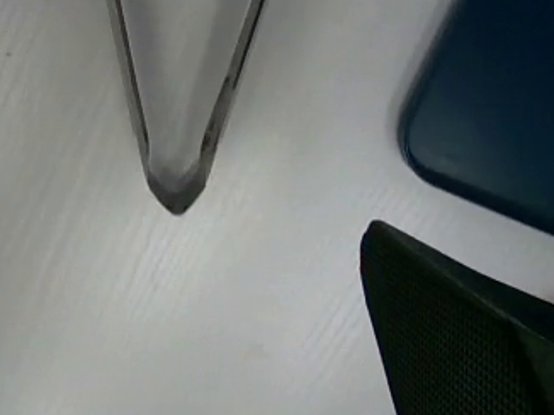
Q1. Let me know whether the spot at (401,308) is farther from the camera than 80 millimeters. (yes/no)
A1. Yes

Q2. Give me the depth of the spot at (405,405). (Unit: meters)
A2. It's roughly 0.135 meters from the lens.

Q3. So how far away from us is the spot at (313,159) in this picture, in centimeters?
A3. About 27.8 centimeters from the camera.

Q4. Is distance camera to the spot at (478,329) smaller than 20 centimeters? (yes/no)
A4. Yes

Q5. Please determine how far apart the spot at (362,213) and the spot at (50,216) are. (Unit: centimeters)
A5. About 13.1 centimeters apart.

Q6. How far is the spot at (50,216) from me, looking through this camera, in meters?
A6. 0.271 meters.

